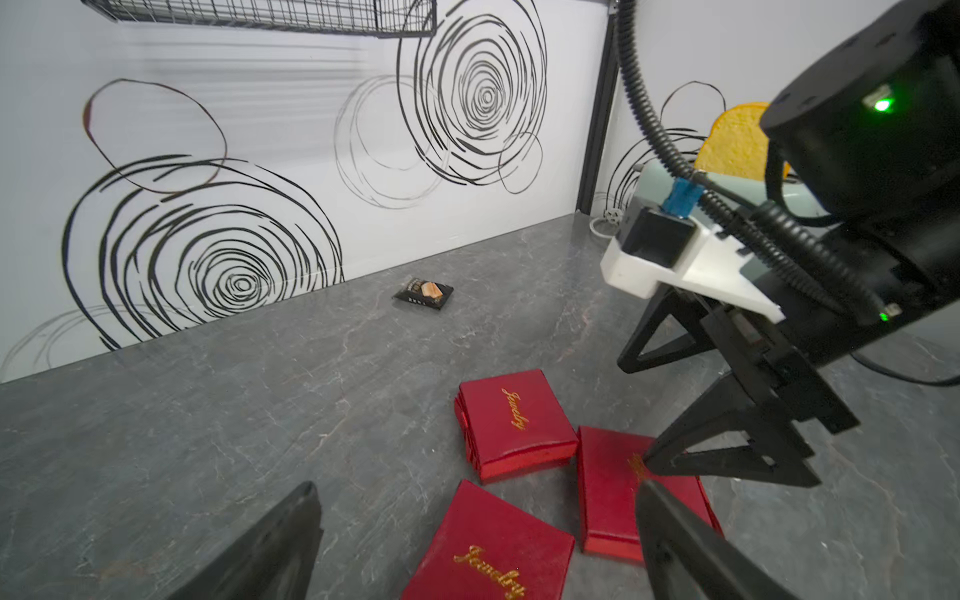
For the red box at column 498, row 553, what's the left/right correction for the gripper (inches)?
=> right 0.5 in
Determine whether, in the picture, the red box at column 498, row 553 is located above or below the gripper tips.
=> below
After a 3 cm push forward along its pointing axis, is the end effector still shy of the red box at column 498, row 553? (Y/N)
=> Y
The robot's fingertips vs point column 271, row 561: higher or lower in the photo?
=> higher
